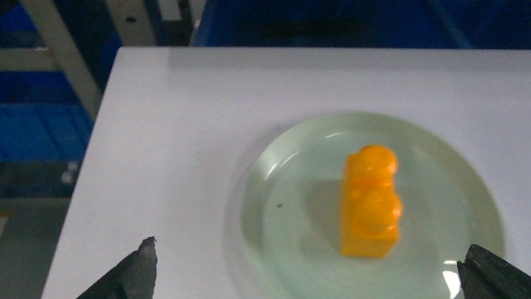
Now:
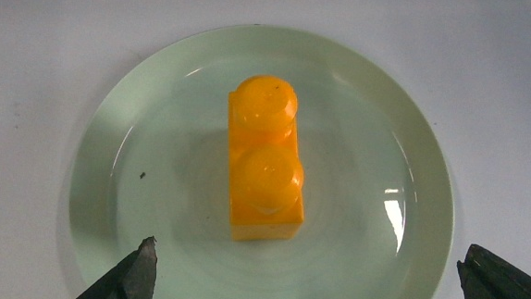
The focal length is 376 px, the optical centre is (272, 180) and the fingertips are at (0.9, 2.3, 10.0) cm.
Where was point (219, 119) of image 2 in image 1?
[332, 173]
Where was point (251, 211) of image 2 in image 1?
[364, 229]
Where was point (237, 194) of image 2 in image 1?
[357, 217]
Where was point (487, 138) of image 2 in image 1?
out of view
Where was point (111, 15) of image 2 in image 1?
[260, 99]
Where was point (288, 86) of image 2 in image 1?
[391, 152]
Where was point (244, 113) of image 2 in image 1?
[363, 166]
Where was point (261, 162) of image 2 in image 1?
[376, 196]
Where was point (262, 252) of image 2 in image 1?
[361, 265]
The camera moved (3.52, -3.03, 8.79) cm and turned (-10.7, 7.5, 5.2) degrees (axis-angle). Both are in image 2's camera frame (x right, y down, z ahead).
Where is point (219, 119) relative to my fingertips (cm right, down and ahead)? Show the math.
In image 1: (332, 173)
Lens distortion: small
Corrected for the turn = (332, 173) rotated by (10.7, -7.5, -5.2) degrees = (279, 99)
Shift in x = 279 − 219 = 60 px
Pixels from centre = 279 − 272 = 7 px
Depth = (focal length × move right − pixels from centre × move ahead) ÷ shift = (376 × 3.52 − 7 × 8.79) ÷ 60 = (1323.52 − 61.53) ÷ 60 = 1261.99 ÷ 60 = 21.0 cm
Right of the camera = (x − centre x) × depth ÷ focal length = (219 − 272) × 21.0 ÷ 376 = -3.0 cm
Down from the camera = (y − centre y) × depth ÷ focal length = (119 − 180) × 21.0 ÷ 376 = -3.4 cm
From the fingertips = (right, down, depth) − fingertips = (-3.0, -3.4, 21.0) − (0.9, 2.3, 10.0) = (-3.9, -5.7, 11.0) cm
Between the fingers? no
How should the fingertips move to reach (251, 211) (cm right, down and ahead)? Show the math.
In image 1: (364, 229)
Lens distortion: small
Corrected for the turn = (364, 229) rotated by (10.7, -7.5, -5.2) degrees = (314, 152)
Shift in x = 314 − 251 = 63 px
Pixels from centre = 314 − 272 = 42 px
Depth = (focal length × move right − pixels from centre × move ahead) ÷ shift = (376 × 3.52 − 42 × 8.79) ÷ 63 = (1323.52 − 369.18) ÷ 63 = 954.34 ÷ 63 = 15.1 cm
Right of the camera = (x − centre x) × depth ÷ focal length = (251 − 272) × 15.1 ÷ 376 = -0.8 cm
Down from the camera = (y − centre y) × depth ÷ focal length = (211 − 180) × 15.1 ÷ 376 = 1.2 cm
From the fingertips = (right, down, depth) − fingertips = (-0.8, 1.2, 15.1) − (0.9, 2.3, 10.0) = (-1.7, -1.1, 5.1) cm
Between the fingers? no
